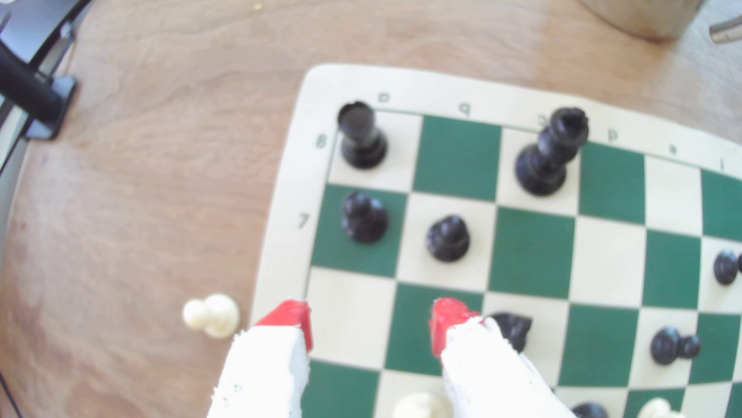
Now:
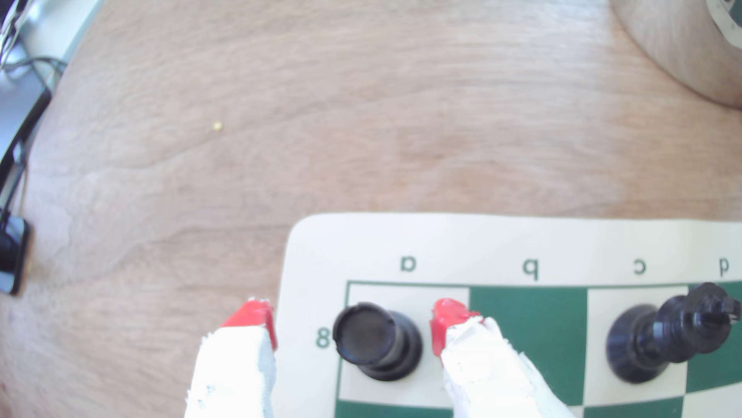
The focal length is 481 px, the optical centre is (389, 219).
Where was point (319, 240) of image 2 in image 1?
[326, 80]
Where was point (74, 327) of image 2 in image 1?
[116, 151]
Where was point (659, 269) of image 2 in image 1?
hidden
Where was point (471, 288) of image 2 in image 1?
[423, 116]
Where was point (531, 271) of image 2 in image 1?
[464, 110]
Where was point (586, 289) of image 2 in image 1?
[501, 127]
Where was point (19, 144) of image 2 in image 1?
[67, 24]
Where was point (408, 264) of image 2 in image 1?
[384, 98]
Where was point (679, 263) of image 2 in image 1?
hidden
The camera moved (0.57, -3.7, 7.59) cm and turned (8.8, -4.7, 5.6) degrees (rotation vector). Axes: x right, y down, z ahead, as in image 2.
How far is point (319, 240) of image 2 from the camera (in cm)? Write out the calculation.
Same point in image 1: (326, 80)
Lens distortion: too large to triangulate
Depth ≈ 15.5 cm
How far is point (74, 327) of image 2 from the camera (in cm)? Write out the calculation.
Same point in image 1: (116, 151)
Lens distortion: too large to triangulate
Depth ≈ 16.2 cm
